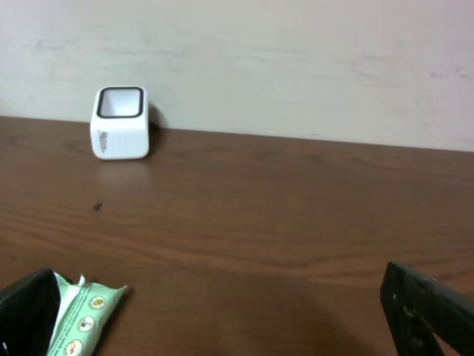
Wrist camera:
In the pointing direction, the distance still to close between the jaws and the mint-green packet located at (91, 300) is 0.12 m.
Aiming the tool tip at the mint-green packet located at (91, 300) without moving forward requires 0.10 m to the left and 0.12 m down.
